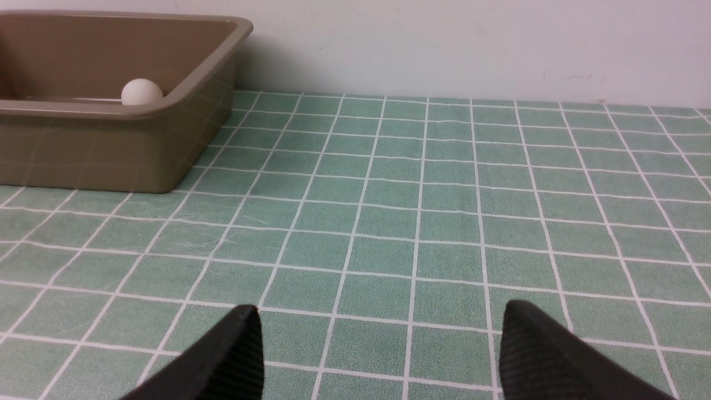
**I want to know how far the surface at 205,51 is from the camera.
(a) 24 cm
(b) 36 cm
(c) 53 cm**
c

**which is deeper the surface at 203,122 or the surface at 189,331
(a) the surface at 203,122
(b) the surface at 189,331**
a

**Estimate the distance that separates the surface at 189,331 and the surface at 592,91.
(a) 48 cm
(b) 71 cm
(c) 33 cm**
a

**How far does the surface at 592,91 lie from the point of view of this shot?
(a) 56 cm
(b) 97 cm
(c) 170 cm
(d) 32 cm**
a

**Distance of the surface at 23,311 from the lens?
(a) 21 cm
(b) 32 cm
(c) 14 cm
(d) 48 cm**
b

